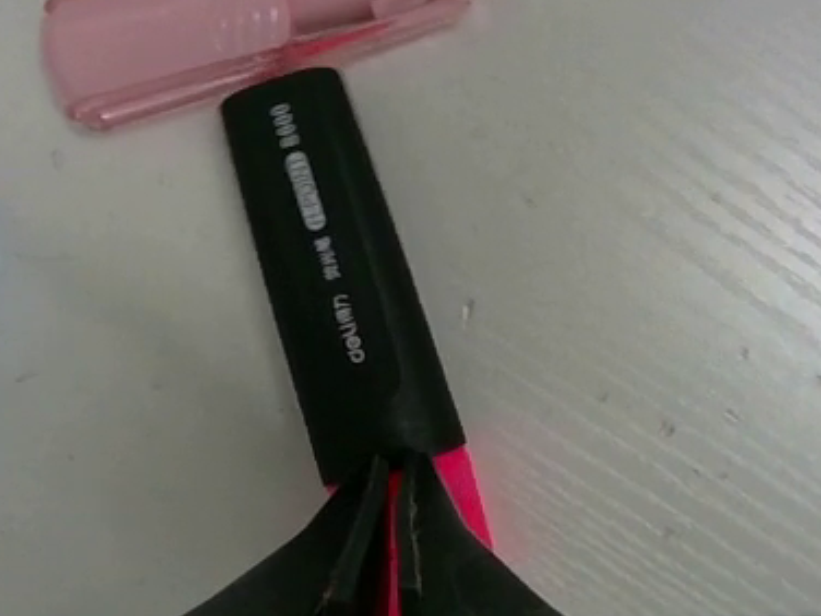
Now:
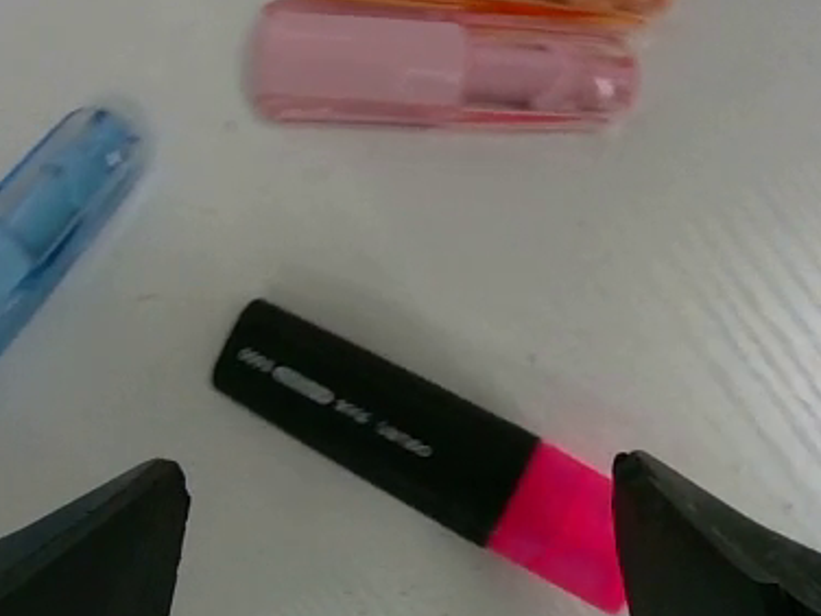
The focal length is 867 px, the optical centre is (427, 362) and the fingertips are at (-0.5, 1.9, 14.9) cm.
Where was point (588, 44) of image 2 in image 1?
out of view
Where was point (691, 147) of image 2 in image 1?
[571, 5]
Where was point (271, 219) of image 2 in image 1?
[133, 244]
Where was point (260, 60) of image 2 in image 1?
[59, 65]
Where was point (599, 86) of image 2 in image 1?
out of view
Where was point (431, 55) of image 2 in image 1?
out of view
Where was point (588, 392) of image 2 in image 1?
[543, 320]
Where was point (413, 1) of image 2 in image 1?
out of view
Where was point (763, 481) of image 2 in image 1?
[782, 358]
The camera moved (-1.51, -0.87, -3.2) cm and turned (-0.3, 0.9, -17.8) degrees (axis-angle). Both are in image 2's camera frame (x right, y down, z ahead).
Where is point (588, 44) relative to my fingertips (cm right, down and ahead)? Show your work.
In image 1: out of view, so can't triangulate
Depth ≈ 19.0 cm
Right of the camera = (x − centre x) × depth / focal length = (588 − 427) × 19.0 / 867 = 3.5 cm
Down from the camera = (y − centre y) × depth / focal length = (44 − 362) × 19.0 / 867 = -7.0 cm
Offset = (right, down, depth) − fingertips = (3.5, -7.0, 19.0) − (-0.5, 1.9, 14.9) = (4.0, -8.9, 4.1) cm
Would the fingertips close on that exact spot? no
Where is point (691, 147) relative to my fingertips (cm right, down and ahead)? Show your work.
In image 1: (571, 5)
Lens distortion: small
Without the rotation = (571, 5) rotated by (0.3, -0.9, 17.8) degrees = (660, 60)
Disparity in y = 60 − 147 = -87 px
Pixels from centre = 60 − 362 = -302 px
Depth = (focal length × move down − pixels from centre × move ahead) / disparity = (867 × (-0.87) − (-302) × (-3.2)) / (-87) = (-754.29 − 966.4) / (-87) = -1720.69 / (-87) = 19.8 cm
Right of the camera = (x − centre x) × depth / focal length = (691 − 427) × 19.8 / 867 = 6.0 cm
Down from the camera = (y − centre y) × depth / focal length = (147 − 362) × 19.8 / 867 = -4.9 cm
Offset = (right, down, depth) − fingertips = (6.0, -4.9, 19.8) − (-0.5, 1.9, 14.9) = (6.5, -6.8, 4.9) cm
Would the fingertips close on that exact spot? no
